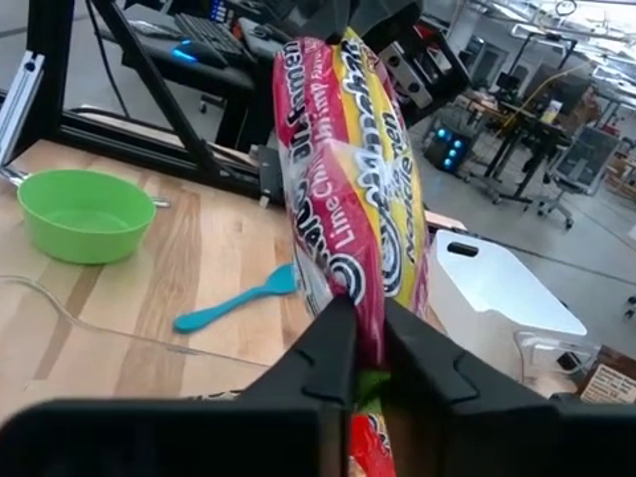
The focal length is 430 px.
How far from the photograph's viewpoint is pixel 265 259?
535 millimetres

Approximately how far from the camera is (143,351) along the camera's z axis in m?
0.349

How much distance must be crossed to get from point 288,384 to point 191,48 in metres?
1.133

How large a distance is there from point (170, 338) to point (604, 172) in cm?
542.9

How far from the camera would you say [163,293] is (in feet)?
1.360

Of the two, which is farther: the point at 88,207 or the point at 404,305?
the point at 88,207

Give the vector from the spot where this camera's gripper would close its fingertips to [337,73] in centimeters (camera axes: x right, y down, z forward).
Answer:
(-0.7, -7.2, 2.9)

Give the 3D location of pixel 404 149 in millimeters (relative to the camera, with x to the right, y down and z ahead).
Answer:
(27, -28, 135)

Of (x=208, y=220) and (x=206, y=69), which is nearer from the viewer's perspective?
(x=208, y=220)

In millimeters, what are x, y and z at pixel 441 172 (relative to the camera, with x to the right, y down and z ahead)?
(1452, -768, 5024)

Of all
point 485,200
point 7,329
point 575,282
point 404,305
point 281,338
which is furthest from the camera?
point 485,200

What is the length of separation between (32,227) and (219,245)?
0.193 metres

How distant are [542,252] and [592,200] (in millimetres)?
1393

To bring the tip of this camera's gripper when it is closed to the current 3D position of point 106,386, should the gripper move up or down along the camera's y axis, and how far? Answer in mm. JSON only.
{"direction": "down", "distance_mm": 87}

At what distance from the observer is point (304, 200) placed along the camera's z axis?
0.116m

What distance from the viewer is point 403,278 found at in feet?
0.359

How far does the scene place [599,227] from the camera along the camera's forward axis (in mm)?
4922

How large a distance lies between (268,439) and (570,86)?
5.456m

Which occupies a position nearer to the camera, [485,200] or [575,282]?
[575,282]

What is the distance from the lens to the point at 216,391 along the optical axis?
343 millimetres

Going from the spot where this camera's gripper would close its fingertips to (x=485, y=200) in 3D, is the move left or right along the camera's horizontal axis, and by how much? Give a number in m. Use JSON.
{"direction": "right", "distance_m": 1.841}

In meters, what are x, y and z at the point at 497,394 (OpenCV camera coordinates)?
(0.025, 0.022, 0.059)

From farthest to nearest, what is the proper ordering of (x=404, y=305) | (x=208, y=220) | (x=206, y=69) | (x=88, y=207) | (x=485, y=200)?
(x=485, y=200), (x=206, y=69), (x=208, y=220), (x=88, y=207), (x=404, y=305)

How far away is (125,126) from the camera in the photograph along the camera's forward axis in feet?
2.296

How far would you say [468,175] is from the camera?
510.5cm

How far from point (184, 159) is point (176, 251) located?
22.1 centimetres

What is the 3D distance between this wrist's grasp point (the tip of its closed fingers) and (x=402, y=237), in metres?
0.022
